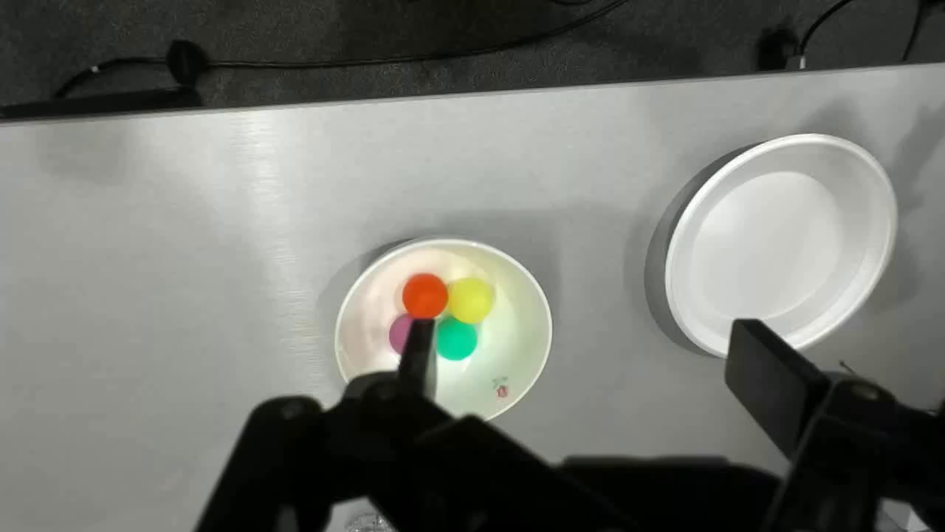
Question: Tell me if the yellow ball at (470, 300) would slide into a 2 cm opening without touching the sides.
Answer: no

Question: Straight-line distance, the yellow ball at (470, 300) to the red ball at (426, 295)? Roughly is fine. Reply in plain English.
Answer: From the yellow ball at (470, 300) to the red ball at (426, 295) it is 4 cm.

